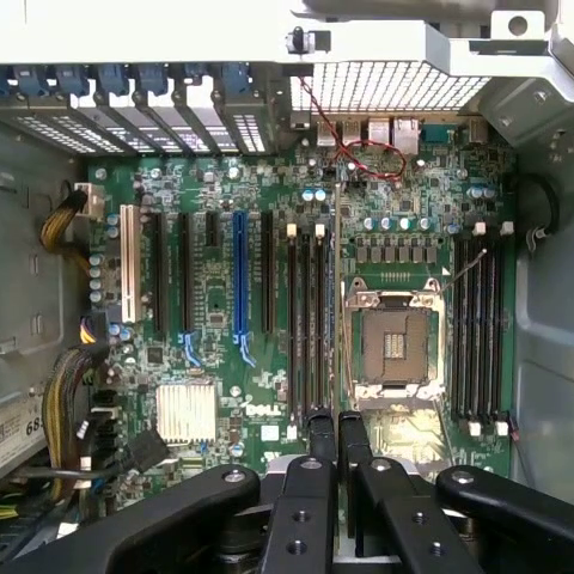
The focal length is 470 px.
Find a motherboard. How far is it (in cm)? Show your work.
Position in the image: (268, 289)
Edges: (92, 330), (513, 296)
Size in pixels = √((513 − 92)² + (330 − 296)²) = 422 px
True size ≈ 31.3 cm
Distance from the camera = focal length × true size / size in pixels = 470 × 31.3 / 422 = 34.9 cm
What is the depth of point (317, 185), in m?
0.352
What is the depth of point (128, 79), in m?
0.238
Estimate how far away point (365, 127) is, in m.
0.337
